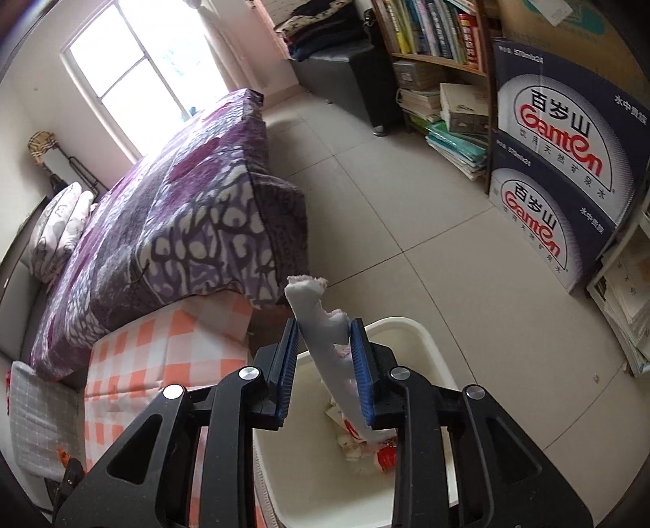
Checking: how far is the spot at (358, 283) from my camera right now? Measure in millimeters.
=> approximately 610 millimeters
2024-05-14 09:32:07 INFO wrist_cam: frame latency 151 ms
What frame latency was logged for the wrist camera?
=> The logged frame latency was 151 ms.
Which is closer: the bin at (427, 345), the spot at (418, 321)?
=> the bin at (427, 345)
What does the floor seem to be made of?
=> The floor seems to be made of pale ceramic tiles.
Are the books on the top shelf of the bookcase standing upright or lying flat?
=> They are standing upright in a row.
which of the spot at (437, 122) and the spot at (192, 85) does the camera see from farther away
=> the spot at (192, 85)
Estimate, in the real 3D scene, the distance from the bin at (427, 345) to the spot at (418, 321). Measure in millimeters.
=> approximately 293 millimeters
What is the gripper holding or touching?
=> A crumpled white piece of material
